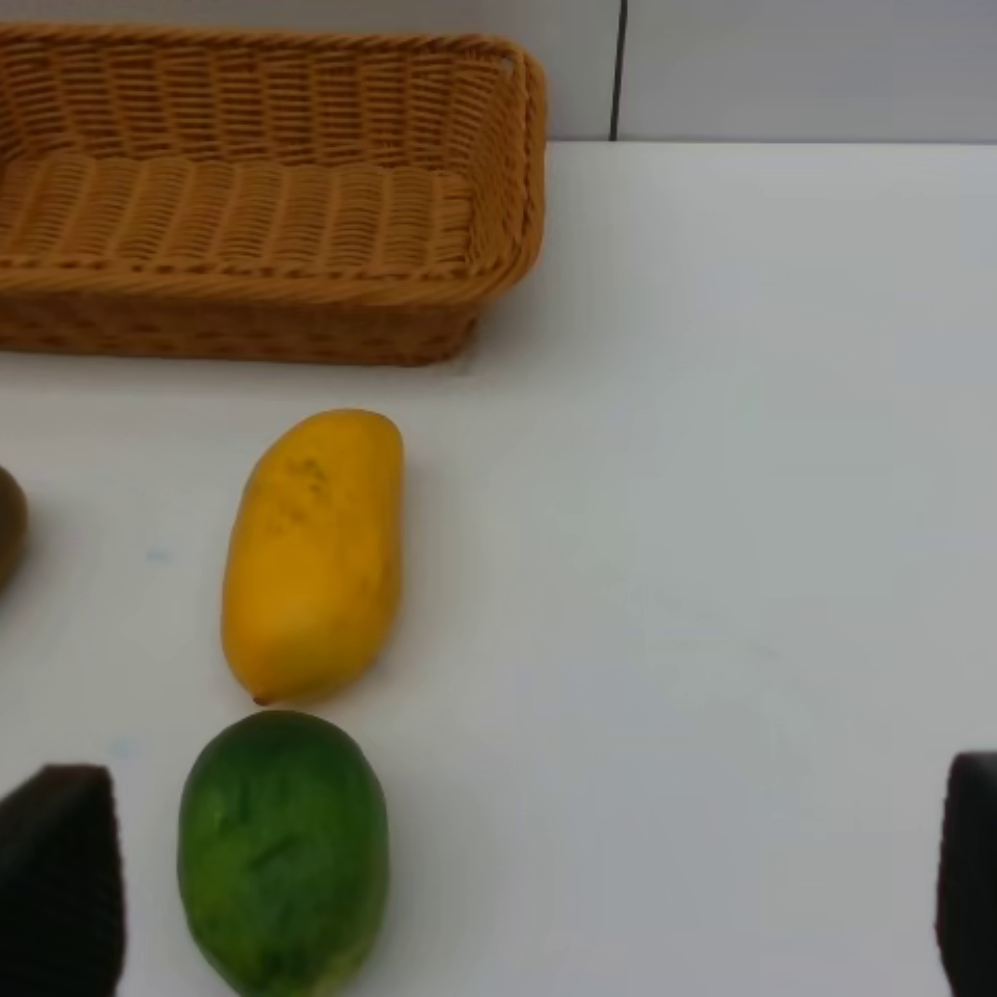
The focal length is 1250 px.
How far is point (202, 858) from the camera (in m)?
0.329
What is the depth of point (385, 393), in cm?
52.1
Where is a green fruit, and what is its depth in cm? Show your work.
Pixel: (285, 848)
Opposite edges: (177, 853), (387, 853)
Span in the image = 387 − 177 = 210 px
Real span ≈ 5.6 cm
Distance = focal length × real span / span in the image = 1250 × 5.6 / 210 = 33.3 cm
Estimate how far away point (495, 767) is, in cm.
41.1
